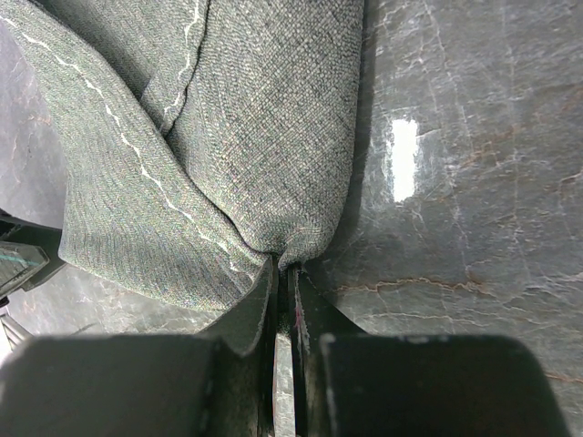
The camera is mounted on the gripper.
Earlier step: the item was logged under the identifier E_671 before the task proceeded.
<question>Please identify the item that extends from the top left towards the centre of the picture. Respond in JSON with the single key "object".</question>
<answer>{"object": "grey fabric item with light stitching"}</answer>
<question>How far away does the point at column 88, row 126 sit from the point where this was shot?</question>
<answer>about 212 mm</answer>
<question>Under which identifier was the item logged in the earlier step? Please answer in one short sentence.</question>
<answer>The item was logged under the identifier E_671.</answer>
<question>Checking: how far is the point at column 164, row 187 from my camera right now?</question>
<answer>about 172 mm</answer>
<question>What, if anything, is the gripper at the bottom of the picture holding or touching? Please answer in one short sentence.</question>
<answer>The gripper is pinching the edge of a piece of grey fabric.</answer>
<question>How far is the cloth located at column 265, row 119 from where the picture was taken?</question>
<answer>about 132 mm</answer>
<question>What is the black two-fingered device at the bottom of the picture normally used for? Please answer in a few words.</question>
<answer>Gripping and holding objects.</answer>
